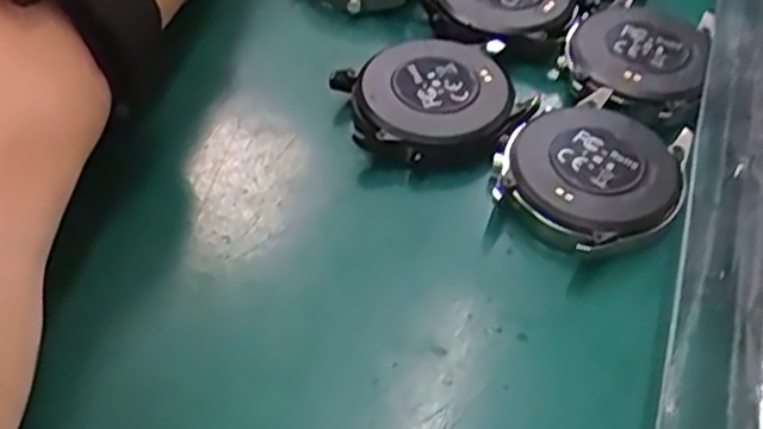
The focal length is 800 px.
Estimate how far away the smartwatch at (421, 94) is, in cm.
22.3
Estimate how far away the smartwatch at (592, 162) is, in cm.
20.9
